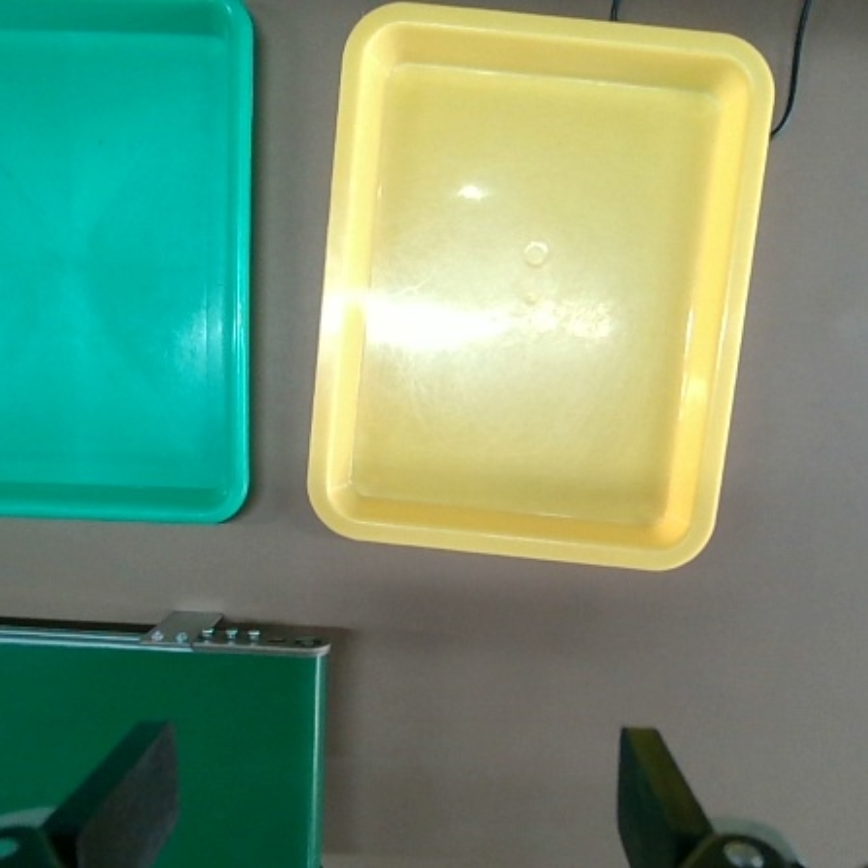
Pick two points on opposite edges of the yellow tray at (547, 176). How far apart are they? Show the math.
True size ≈ 26.2 cm
Opposite edges: (327, 265), (743, 307)
Size in the image = √((743 − 327)² + (307 − 265)²) = 418 px
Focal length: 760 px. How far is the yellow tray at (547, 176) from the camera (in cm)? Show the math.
Distance from the camera = focal length × true size ÷ size in the image = 760 × 26.2 ÷ 418 = 47.6 cm
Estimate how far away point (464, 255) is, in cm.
49.5
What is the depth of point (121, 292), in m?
0.50
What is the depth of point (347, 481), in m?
0.51
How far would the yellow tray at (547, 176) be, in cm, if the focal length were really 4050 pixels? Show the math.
Distance from the camera = focal length × true size ÷ size in the image = 4050 × 26.2 ÷ 418 = 253.9 cm
